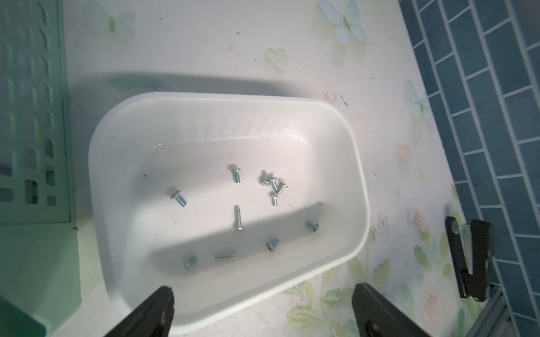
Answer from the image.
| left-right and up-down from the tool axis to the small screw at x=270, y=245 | Right by 0.7 centimetres, down by 8.2 centimetres. |
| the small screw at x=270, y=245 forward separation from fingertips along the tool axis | 10.7 centimetres. |
